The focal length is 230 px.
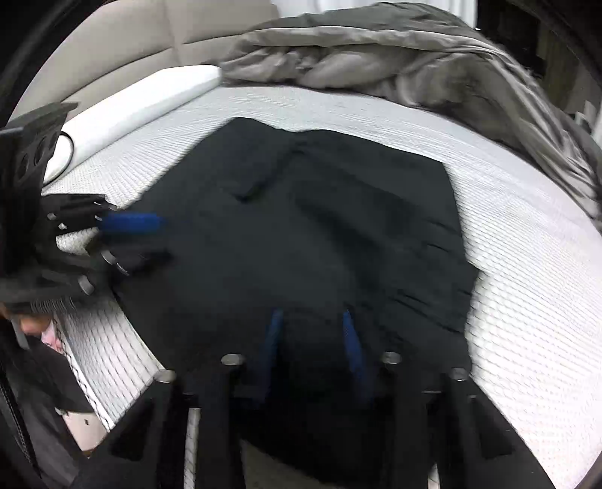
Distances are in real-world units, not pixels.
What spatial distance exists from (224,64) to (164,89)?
21.9cm

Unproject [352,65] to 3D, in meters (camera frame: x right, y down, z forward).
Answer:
(0.113, -0.475, 0.426)

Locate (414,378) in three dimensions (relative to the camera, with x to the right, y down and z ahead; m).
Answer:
(0.036, 0.041, 0.063)

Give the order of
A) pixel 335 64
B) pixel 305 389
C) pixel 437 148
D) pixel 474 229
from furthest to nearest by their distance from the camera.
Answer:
pixel 335 64
pixel 437 148
pixel 474 229
pixel 305 389

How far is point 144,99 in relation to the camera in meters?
0.425

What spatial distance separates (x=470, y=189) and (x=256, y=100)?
0.503 meters

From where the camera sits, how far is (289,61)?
1.561 ft

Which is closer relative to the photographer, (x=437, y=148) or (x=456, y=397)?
(x=456, y=397)

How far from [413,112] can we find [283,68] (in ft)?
1.256

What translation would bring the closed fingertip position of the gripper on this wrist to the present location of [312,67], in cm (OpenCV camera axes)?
(1.1, -54.4, 34.3)

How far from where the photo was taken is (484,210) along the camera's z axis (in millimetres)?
198

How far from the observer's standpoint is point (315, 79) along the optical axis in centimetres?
49.4

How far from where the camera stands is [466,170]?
0.843 feet

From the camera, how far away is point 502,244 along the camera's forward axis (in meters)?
0.166

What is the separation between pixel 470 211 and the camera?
0.197 meters

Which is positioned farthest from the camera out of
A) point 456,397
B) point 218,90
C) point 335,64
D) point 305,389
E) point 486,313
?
point 218,90

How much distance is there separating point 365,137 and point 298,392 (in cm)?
33.8

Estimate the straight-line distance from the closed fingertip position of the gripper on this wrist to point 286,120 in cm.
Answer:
36.2

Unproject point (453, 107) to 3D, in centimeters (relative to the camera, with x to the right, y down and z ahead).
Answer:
(39.9, -40.4, 44.1)

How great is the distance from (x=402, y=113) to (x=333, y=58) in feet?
0.775

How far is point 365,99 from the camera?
0.473 metres

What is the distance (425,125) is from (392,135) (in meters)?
0.137

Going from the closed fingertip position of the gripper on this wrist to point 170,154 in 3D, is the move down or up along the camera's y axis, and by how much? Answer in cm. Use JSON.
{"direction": "up", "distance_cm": 20.0}

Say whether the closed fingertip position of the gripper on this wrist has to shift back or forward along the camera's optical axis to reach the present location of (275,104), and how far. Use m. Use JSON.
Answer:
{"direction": "forward", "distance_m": 0.305}

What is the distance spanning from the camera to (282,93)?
19.26 inches

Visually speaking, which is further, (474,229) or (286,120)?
(286,120)
